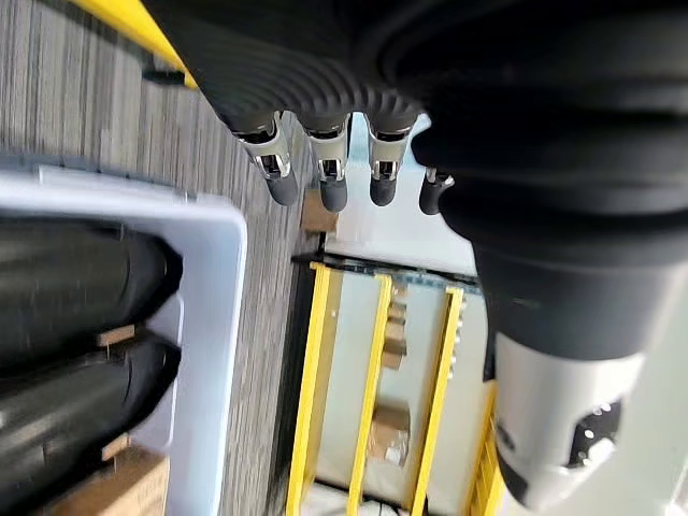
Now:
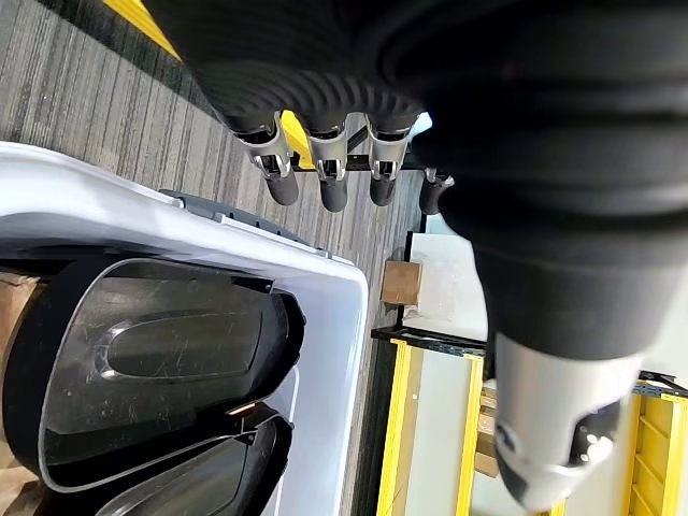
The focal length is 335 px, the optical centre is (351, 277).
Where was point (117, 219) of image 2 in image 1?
out of view
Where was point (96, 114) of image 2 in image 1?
out of view
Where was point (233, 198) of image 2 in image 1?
[108, 111]
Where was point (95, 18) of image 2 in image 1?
out of view
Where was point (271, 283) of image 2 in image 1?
[119, 233]
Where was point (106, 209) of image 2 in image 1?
out of view
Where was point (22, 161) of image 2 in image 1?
out of view
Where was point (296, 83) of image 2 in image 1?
on the gripper
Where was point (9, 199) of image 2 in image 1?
out of view
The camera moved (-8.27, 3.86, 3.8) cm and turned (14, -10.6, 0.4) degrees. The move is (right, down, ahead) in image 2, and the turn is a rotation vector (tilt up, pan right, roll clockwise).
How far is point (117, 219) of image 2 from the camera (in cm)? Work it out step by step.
In image 1: out of view, so can't triangulate
Estimated depth ≈ 16.3 cm
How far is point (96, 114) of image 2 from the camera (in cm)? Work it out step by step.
In image 1: out of view, so can't triangulate
Estimated depth ≈ 55.0 cm
